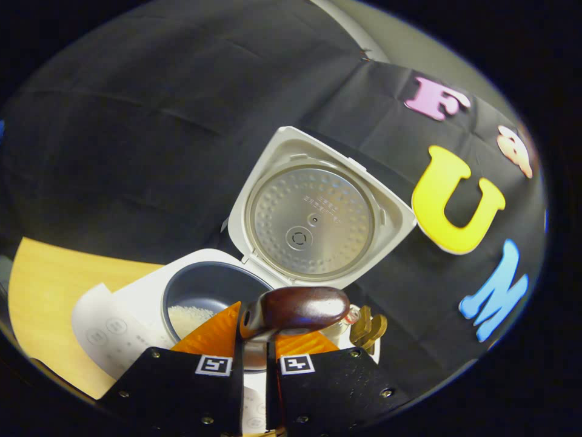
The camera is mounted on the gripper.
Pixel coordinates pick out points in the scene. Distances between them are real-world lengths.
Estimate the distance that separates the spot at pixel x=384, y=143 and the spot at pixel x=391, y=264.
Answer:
41.0 centimetres
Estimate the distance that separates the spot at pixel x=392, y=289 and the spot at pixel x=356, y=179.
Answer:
39.3 centimetres
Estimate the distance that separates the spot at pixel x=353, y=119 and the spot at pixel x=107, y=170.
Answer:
88.8 centimetres
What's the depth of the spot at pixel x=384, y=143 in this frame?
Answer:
53.5 centimetres
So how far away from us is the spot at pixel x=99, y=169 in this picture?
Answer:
33.6 centimetres
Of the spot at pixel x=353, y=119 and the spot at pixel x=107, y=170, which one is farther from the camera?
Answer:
The spot at pixel x=353, y=119
